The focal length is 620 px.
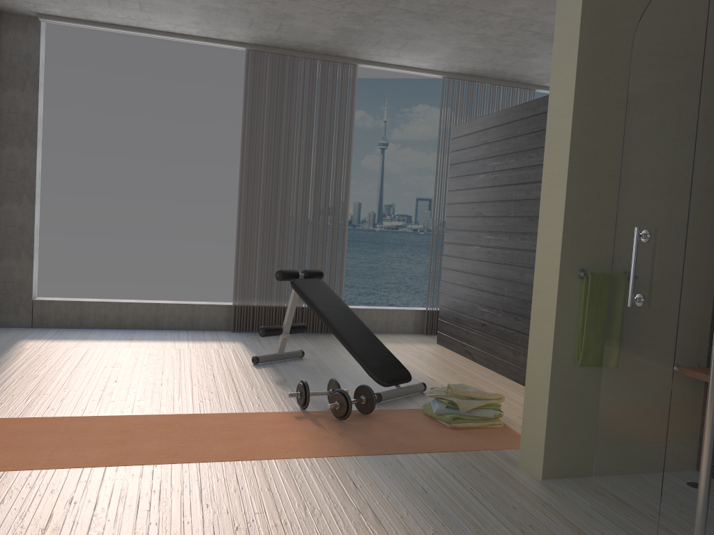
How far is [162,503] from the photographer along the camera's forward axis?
7.74ft

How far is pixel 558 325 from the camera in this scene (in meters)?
2.79

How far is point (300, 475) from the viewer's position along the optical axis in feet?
8.87

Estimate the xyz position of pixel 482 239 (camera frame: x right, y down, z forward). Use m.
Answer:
(1.08, -0.24, 5.33)

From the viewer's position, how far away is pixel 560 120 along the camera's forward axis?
2.81 meters

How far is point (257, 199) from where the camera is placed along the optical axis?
602cm

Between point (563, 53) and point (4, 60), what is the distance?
191 inches

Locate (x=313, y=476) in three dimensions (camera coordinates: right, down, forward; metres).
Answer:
(-0.19, 0.91, 2.71)

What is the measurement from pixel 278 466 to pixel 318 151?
3.93m

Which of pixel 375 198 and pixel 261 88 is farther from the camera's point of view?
pixel 375 198

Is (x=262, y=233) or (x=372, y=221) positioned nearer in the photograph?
(x=262, y=233)

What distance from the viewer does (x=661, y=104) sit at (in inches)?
88.9

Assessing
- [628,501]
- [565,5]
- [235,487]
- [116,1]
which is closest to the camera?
[628,501]

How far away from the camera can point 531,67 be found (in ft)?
19.8

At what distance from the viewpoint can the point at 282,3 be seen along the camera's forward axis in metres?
4.72

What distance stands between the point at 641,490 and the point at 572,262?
99 cm

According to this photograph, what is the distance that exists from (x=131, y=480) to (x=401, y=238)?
3345 cm

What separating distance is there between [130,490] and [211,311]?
3.66 meters

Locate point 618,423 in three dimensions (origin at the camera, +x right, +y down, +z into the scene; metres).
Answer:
(1.02, 0.61, 2.40)

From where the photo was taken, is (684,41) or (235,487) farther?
(235,487)

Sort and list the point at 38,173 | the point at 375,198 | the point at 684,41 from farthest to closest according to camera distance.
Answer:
1. the point at 375,198
2. the point at 38,173
3. the point at 684,41

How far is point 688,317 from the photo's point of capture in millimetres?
2097

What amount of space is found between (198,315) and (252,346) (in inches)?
35.0
